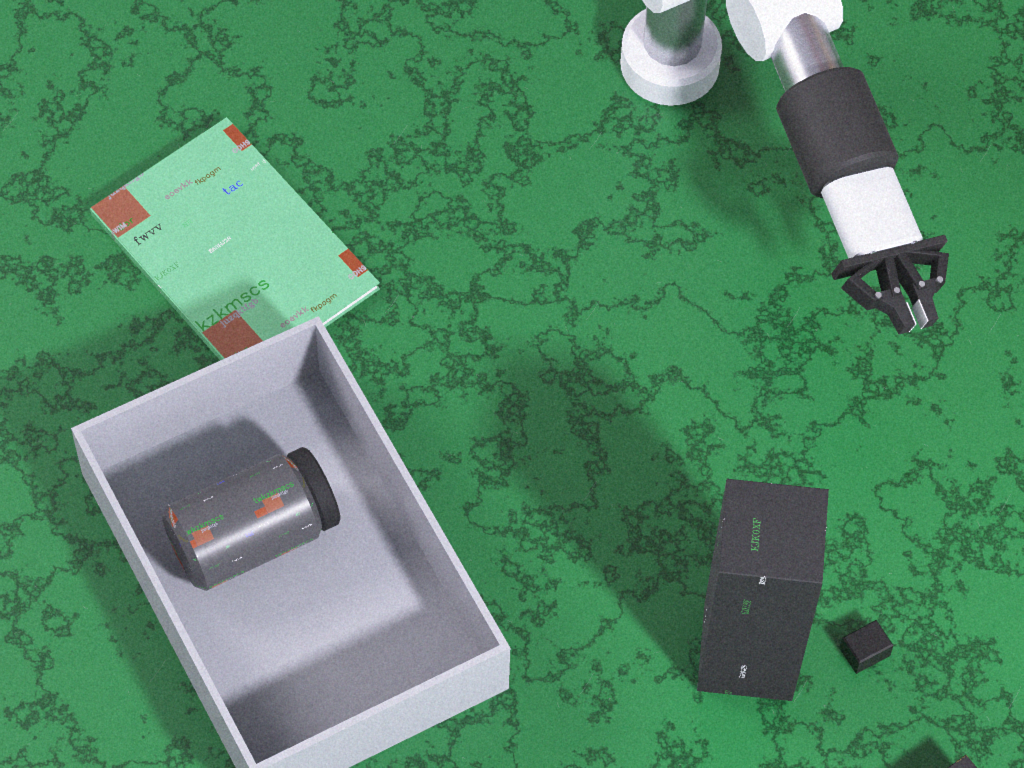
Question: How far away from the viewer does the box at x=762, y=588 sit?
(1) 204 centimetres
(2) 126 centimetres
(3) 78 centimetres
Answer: 1

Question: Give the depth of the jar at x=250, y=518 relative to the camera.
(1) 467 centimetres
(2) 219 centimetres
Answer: 2

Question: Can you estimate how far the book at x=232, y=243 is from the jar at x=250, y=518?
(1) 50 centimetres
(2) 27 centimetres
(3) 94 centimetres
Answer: 2

